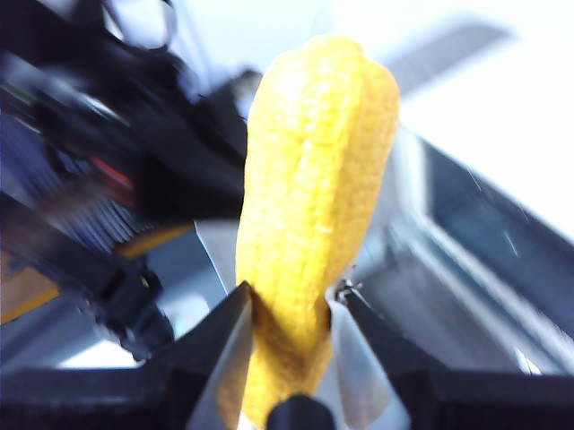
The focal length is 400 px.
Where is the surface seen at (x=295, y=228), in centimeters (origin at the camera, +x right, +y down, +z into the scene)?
(0.0, 0.4, 10.8)

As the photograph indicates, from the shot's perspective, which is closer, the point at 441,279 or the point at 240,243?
the point at 240,243

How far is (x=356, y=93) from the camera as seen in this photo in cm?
9.6

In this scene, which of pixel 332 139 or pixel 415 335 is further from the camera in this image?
pixel 415 335

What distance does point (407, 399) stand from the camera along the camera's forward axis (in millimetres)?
69

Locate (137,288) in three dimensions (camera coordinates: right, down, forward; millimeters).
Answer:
(-176, 84, 457)

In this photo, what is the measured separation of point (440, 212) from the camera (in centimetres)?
52.8

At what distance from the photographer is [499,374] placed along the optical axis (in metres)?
0.059

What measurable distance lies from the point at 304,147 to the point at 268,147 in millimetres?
10

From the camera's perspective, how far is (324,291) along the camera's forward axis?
114 mm

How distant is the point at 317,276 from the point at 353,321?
16mm

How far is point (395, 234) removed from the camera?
58.9 centimetres

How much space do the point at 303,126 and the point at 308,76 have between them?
1.2 centimetres

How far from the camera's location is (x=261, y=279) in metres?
0.118

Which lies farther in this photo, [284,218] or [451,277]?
[451,277]

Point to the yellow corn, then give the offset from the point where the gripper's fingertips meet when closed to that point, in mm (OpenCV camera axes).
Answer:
[314, 179], offset (5, -35, -32)

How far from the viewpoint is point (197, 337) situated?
0.300 ft

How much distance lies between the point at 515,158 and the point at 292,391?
1.080 ft
